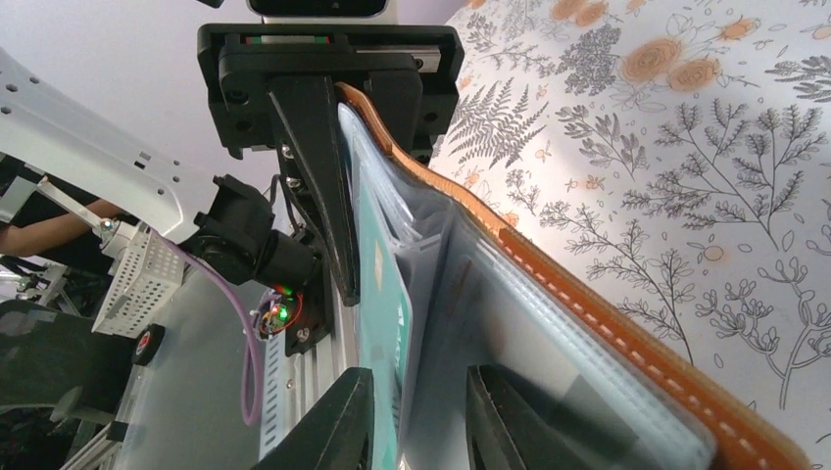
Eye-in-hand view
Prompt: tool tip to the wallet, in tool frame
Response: Right: 0.010 m / up: 0.019 m / forward: 0.007 m.

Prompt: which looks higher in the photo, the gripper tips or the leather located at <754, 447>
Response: The gripper tips.

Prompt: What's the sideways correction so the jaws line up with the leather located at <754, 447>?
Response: Right: 0.040 m.

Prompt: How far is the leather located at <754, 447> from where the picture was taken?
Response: 0.051 m.

